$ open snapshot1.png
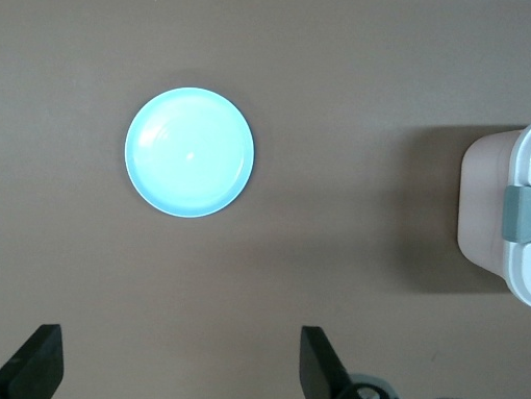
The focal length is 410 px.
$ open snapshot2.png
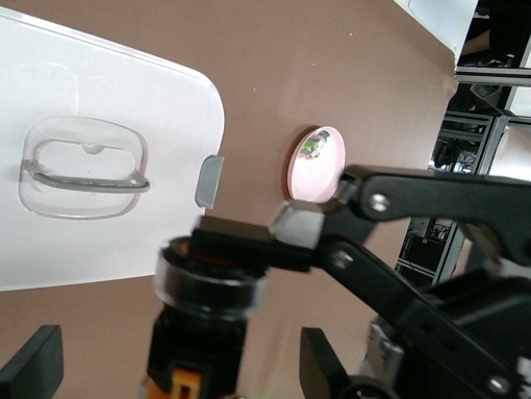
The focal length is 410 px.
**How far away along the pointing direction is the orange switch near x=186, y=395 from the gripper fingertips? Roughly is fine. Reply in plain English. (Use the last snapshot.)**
About 20 mm, forward only.

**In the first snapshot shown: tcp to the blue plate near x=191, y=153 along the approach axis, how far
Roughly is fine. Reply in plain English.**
Looks like 436 mm.

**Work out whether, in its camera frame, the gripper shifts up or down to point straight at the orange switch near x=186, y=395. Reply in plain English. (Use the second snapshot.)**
The gripper should go down.

